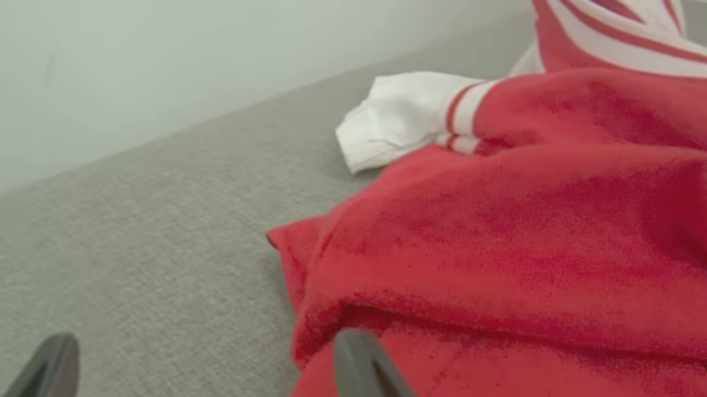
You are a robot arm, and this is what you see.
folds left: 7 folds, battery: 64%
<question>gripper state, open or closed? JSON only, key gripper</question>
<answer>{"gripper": "open"}</answer>
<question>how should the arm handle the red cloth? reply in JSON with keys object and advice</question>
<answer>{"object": "red cloth", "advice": "Soft and floppy, so pinch a raised fold or edge, lift slowly and check it isn't snagging on the other fabric."}</answer>
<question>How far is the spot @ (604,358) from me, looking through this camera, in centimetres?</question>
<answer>Around 18.2 centimeters.</answer>
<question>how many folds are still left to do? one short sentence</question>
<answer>There are 7 folds left.</answer>
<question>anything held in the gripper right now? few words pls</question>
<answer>Nothing held, as far as visible</answer>
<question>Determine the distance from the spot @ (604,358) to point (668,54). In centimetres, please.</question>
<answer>Best guess: 14.1 centimeters.</answer>
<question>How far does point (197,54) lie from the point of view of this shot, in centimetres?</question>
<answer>Close to 52.4 centimeters.</answer>
